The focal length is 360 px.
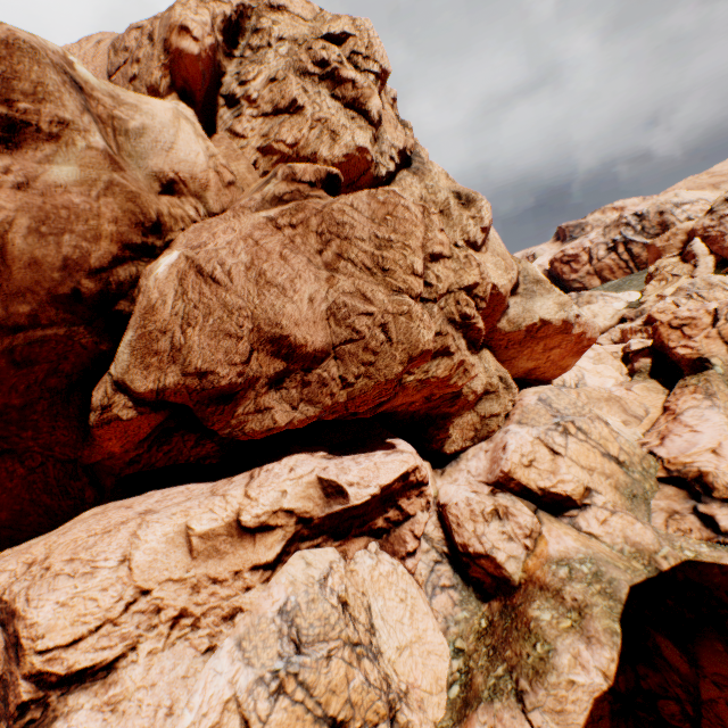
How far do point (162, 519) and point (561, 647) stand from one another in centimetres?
1271

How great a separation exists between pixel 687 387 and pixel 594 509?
12.3 m

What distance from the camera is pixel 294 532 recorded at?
1207cm

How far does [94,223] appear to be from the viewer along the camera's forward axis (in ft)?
33.1

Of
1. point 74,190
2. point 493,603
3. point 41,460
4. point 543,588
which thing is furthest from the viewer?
point 493,603

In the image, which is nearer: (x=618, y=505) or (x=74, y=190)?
(x=74, y=190)

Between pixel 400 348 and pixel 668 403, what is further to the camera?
pixel 668 403

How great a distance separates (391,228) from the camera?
13.0 m

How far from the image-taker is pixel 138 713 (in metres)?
8.33

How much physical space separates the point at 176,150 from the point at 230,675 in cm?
1630

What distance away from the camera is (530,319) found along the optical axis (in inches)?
730

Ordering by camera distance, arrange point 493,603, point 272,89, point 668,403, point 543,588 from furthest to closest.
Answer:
point 668,403
point 272,89
point 493,603
point 543,588

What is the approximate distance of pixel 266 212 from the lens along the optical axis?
499 inches

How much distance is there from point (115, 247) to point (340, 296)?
6734mm

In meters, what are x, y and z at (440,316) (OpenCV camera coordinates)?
(3.06, -1.88, 14.52)

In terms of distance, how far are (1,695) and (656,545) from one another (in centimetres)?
1968

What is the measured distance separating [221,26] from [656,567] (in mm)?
27832

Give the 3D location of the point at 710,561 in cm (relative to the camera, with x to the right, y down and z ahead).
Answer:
(1198, 682, 1259)

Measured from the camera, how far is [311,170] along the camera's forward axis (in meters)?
14.4

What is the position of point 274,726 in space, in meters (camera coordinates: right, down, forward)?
(-2.28, 9.27, 9.31)

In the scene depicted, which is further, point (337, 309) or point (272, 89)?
point (272, 89)

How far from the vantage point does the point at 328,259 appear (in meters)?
12.5

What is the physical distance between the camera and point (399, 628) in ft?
44.5
